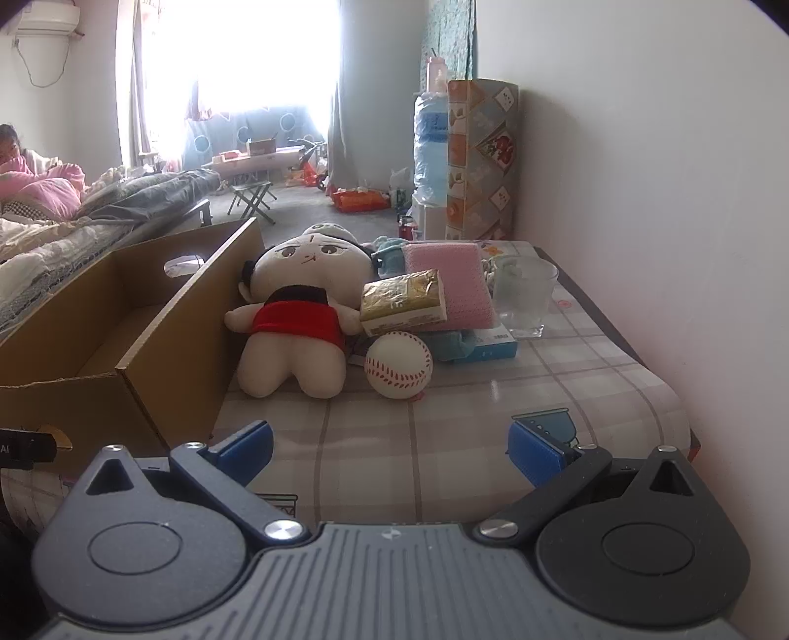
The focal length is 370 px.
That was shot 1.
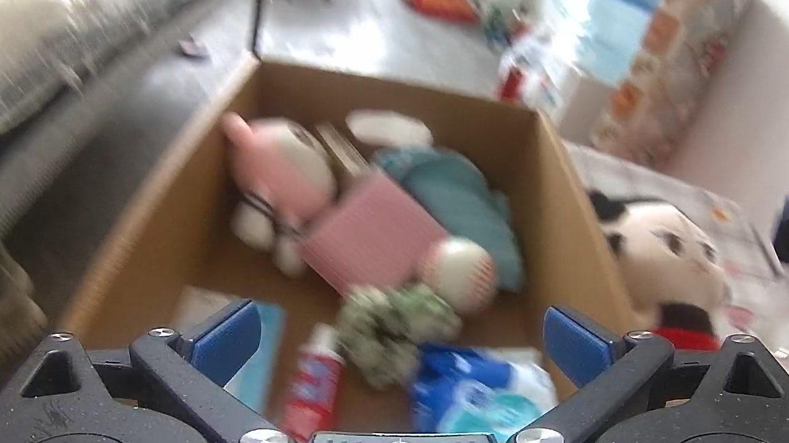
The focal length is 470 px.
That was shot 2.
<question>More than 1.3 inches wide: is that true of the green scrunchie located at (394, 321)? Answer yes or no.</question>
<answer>Yes.</answer>
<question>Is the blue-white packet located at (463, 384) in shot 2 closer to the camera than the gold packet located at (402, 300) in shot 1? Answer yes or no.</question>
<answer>Yes.</answer>
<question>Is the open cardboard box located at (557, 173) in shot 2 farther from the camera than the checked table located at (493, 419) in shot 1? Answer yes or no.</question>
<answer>Yes.</answer>
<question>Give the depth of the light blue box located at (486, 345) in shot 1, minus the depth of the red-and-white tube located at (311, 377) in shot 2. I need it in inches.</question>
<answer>3.6 inches.</answer>
